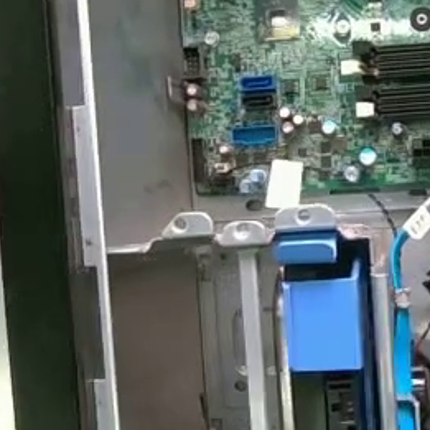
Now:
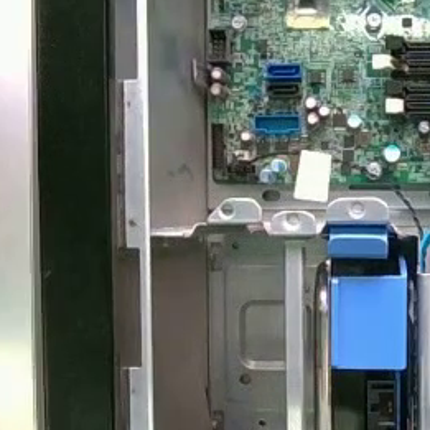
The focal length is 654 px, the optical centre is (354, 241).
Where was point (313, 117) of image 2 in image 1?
[288, 126]
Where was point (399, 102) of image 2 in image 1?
[369, 106]
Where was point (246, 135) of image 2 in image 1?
[224, 148]
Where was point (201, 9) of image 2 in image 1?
[175, 27]
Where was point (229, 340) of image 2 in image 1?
[223, 348]
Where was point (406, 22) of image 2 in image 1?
[374, 26]
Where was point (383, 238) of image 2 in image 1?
[330, 242]
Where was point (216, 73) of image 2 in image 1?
[192, 89]
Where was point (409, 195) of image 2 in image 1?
[388, 196]
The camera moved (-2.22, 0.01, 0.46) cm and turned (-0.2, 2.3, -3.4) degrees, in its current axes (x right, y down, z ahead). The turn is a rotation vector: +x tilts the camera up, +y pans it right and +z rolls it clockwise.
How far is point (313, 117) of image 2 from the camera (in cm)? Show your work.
In image 1: (288, 126)
Lens distortion: small
Without the rotation = (288, 126) rotated by (0.2, -2.3, 3.4) degrees = (268, 119)
Parallax in x = 268 - 313 = -45 px
Pixels from centre = 268 - 354 = -86 px
Depth = (focal length * move right - pixels from centre * move ahead) / parallax = (654 * (-2.22) - (-86) * 0.46) / (-45) = (-1451.88 - (-39.56)) / (-45) = -1412.32 / (-45) = 31.4 cm
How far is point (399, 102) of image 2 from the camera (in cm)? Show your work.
In image 1: (369, 106)
Lens distortion: small
Without the rotation = (369, 106) rotated by (0.2, -2.3, 3.4) degrees = (351, 104)
Parallax in x = 351 - 399 = -48 px
Pixels from centre = 351 - 354 = -3 px
Depth = (focal length * move right - pixels from centre * move ahead) / parallax = (654 * (-2.22) - (-3) * 0.46) / (-48) = (-1451.88 - (-1.38)) / (-48) = -1450.5 / (-48) = 30.2 cm
